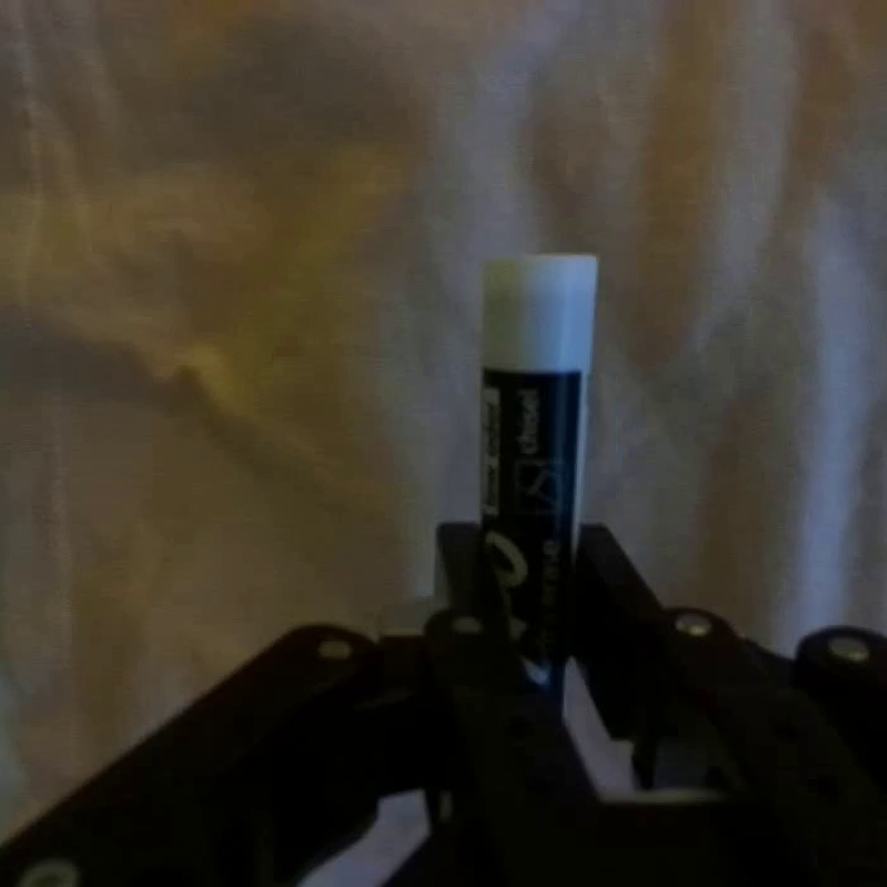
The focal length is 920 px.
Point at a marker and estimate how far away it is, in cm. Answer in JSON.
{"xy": [533, 468], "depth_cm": 15.0}
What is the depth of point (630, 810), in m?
0.09
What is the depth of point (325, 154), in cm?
19.8
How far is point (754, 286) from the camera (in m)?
0.18
